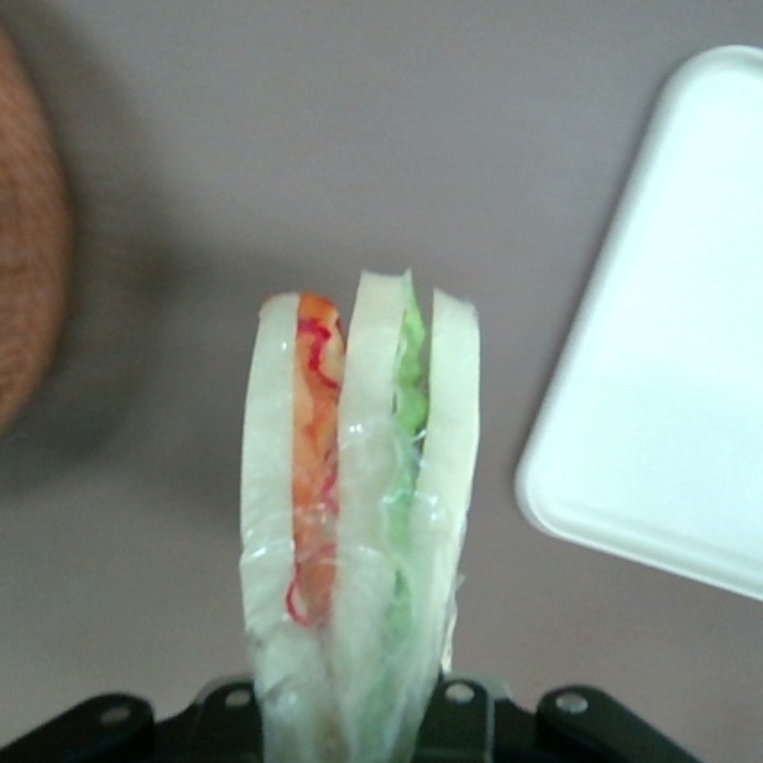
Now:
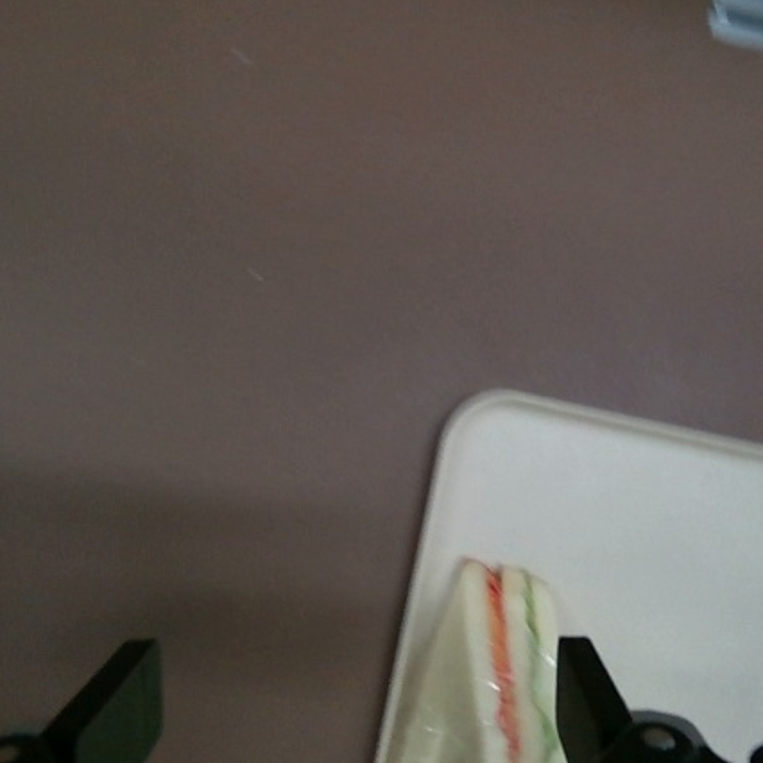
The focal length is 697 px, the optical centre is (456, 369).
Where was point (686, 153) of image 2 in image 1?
out of view
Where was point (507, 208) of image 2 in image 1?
out of view
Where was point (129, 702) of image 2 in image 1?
on the gripper
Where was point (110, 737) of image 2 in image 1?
on the gripper
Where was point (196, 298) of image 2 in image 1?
out of view
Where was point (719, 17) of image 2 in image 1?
out of view
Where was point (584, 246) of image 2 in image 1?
out of view
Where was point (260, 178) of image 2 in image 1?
out of view
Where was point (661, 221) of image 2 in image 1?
out of view
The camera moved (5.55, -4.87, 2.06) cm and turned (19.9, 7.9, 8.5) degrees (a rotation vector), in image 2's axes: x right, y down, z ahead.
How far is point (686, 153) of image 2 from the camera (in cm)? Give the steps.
Same point in image 1: out of view, so can't triangulate
Depth ~ 40.5 cm
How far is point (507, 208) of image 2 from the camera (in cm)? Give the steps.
Same point in image 1: out of view, so can't triangulate
Depth ~ 38.4 cm
